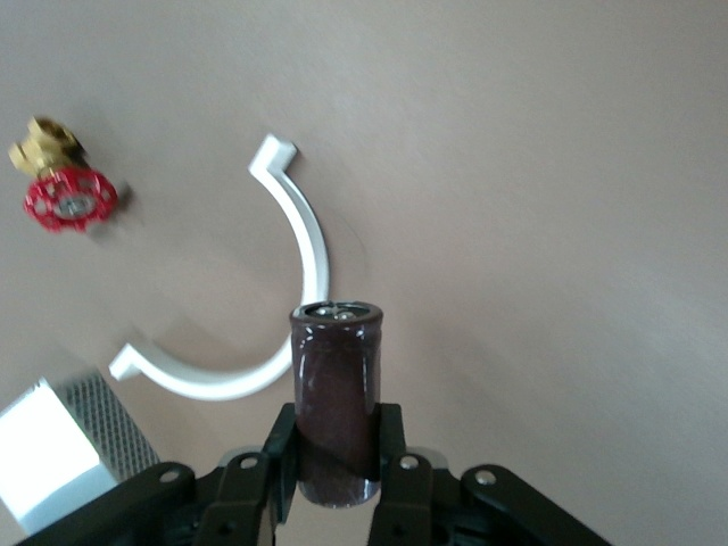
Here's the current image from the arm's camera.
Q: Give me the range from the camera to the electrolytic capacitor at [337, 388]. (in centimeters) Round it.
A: 13 cm
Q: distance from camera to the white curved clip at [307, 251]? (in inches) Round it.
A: 10 in
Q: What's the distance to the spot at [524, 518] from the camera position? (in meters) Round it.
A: 0.09 m
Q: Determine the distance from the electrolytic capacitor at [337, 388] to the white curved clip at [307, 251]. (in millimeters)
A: 139 mm
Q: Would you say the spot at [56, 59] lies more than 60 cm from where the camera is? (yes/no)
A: no
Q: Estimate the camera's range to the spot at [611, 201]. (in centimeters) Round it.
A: 24 cm
